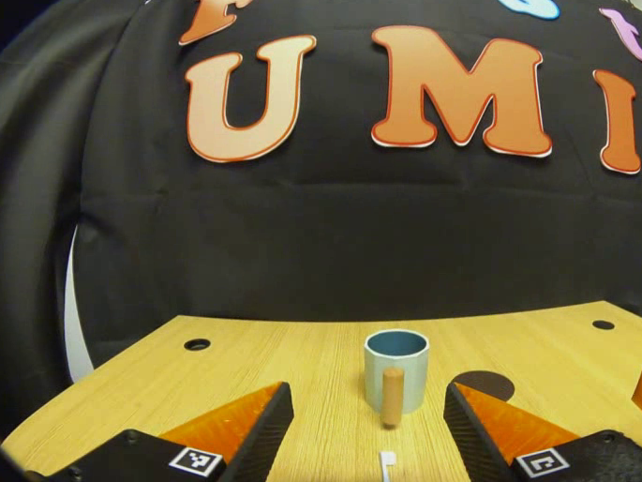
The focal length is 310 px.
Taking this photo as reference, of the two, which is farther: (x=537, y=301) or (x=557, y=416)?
(x=537, y=301)

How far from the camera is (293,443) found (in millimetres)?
273

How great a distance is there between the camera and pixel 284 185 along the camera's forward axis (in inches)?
23.08

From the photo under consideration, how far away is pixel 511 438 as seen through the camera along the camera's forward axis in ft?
0.223

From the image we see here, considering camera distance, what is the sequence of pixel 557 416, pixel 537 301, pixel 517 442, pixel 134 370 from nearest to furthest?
pixel 517 442, pixel 557 416, pixel 134 370, pixel 537 301

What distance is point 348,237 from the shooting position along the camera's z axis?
593 mm

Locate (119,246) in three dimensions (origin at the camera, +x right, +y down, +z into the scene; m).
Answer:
(-0.499, 0.007, 0.617)

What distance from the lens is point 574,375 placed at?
11.27 inches

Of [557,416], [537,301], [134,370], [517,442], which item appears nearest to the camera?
[517,442]

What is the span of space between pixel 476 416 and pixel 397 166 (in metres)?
0.520

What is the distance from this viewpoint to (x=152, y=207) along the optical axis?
2.101 feet

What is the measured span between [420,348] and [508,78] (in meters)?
0.611

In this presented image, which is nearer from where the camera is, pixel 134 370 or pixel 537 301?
pixel 134 370

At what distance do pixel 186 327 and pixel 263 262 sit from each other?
25.7 cm

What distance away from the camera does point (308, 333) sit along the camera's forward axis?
584mm

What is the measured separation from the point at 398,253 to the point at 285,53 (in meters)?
0.542

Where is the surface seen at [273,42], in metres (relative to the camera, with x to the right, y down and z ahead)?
(-0.123, -0.492, 0.517)

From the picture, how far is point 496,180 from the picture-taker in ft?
1.687

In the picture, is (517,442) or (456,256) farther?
(456,256)

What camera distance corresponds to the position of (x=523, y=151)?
1.568 ft

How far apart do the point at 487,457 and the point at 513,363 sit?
0.426 metres

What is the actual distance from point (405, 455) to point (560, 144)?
678 millimetres

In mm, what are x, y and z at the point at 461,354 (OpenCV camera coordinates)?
(235, 221, 435)
